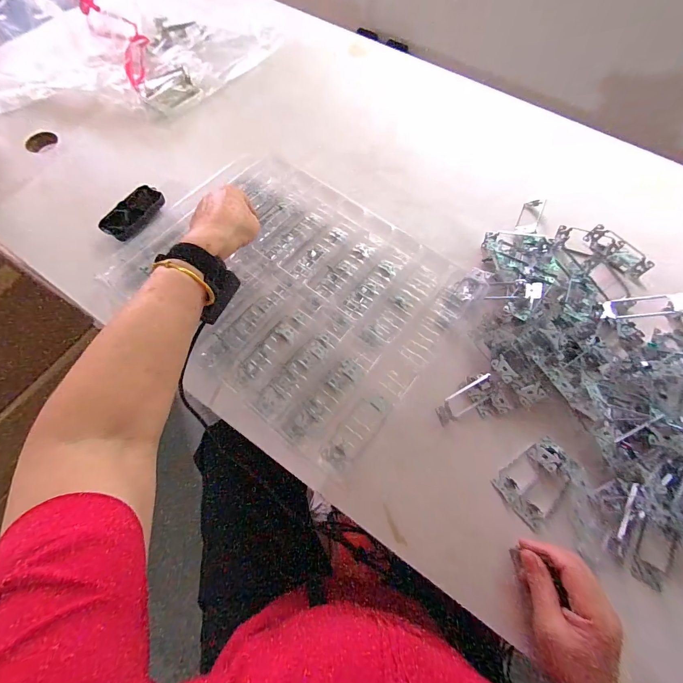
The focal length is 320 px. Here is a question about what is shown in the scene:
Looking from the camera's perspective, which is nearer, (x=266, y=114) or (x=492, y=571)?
(x=492, y=571)

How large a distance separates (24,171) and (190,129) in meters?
0.313

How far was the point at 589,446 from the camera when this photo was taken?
413mm

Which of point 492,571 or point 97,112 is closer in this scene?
point 492,571

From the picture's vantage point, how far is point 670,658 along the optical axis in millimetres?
361

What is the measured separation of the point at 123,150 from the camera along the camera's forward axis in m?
0.628

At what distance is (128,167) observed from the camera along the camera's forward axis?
24.05 inches

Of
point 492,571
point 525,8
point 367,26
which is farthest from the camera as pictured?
point 367,26

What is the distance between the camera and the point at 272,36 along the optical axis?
74.9 cm

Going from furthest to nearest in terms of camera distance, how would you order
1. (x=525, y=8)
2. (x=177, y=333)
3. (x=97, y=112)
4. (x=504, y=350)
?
1. (x=525, y=8)
2. (x=97, y=112)
3. (x=504, y=350)
4. (x=177, y=333)

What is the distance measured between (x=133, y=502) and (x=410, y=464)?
0.304 m

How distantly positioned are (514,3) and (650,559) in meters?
1.798

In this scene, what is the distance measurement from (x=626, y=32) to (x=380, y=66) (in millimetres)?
1146

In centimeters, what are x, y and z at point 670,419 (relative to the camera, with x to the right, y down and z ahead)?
(39.9, 9.4, 40.0)

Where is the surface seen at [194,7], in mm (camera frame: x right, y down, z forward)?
(-356, -808, 751)

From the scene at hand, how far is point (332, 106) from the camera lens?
0.694 m

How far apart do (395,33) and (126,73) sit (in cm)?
132.5

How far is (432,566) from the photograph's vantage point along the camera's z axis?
0.382m

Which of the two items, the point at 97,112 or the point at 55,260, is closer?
the point at 55,260

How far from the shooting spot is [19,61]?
667mm

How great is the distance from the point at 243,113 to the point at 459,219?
0.508 metres

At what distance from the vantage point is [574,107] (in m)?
1.363

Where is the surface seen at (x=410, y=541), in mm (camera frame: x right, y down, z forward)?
(82, 239, 393)
